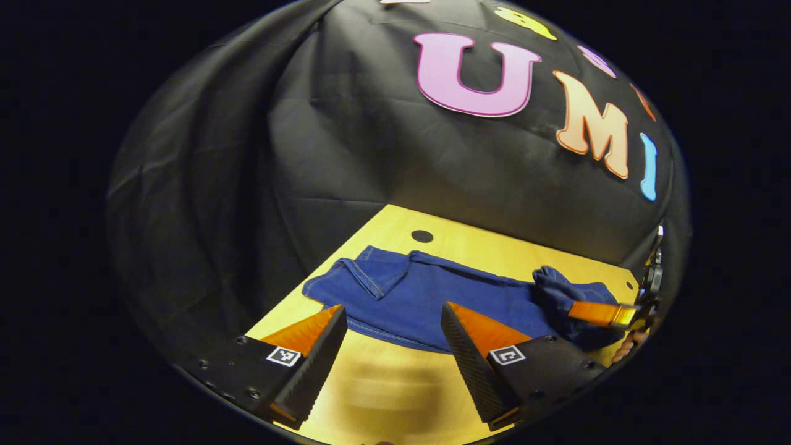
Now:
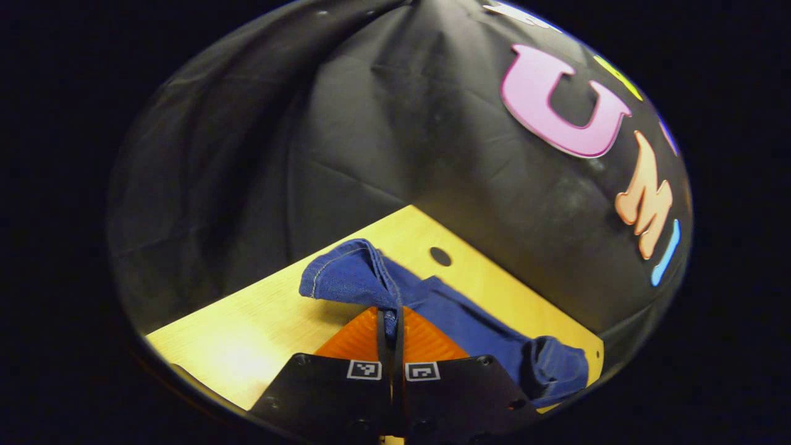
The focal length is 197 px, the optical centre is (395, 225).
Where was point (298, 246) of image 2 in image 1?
[314, 269]
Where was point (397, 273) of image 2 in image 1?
[386, 258]
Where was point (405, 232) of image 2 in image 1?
[388, 227]
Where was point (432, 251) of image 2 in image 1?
[414, 234]
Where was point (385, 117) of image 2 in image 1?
[338, 142]
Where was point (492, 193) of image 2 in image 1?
[446, 172]
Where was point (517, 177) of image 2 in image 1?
[460, 152]
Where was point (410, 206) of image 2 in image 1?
[388, 205]
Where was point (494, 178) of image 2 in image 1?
[442, 160]
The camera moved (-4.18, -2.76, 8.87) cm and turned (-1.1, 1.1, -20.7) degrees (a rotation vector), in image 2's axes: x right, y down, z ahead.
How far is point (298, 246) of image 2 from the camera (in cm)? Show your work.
In image 1: (314, 269)
Lens distortion: too large to triangulate
Depth: about 60.4 cm
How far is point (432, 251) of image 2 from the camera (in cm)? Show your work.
In image 1: (414, 234)
Lens distortion: small
With the camera's turn undone = (414, 234) rotated by (1.1, -1.1, 20.7) degrees = (407, 236)
Disparity in x = 407 - 432 = -25 px
Pixels from centre = 407 - 395 = 12 px
Depth = (focal length * move right - pixels from centre * move ahead) / disparity = (197 * (-4.18) - 12 * 8.87) / (-25) = (-823.46 - 106.44) / (-25) = -929.9 / (-25) = 37.2 cm
